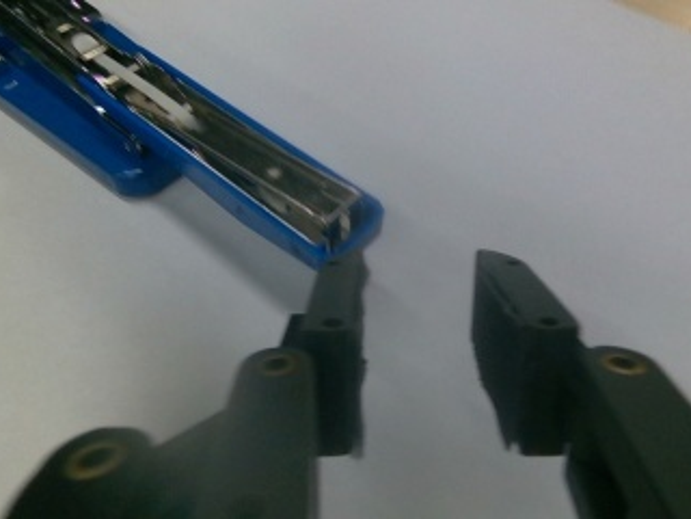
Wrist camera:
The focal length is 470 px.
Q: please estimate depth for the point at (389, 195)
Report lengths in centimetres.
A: 17.7 centimetres
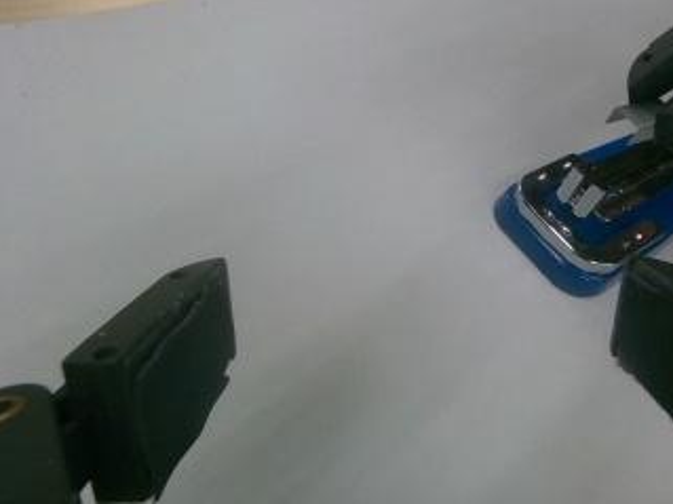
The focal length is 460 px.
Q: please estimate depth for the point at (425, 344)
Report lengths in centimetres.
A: 15.8 centimetres
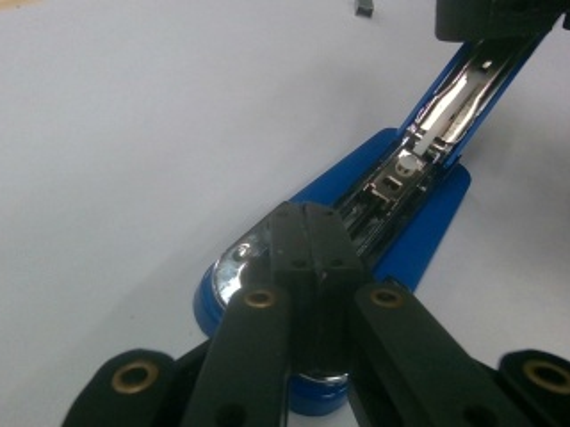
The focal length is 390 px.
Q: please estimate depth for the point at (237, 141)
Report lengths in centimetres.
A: 18.2 centimetres
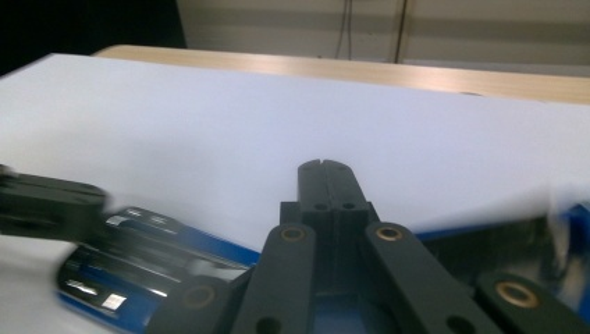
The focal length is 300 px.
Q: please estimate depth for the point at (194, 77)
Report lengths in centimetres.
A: 33.9 centimetres
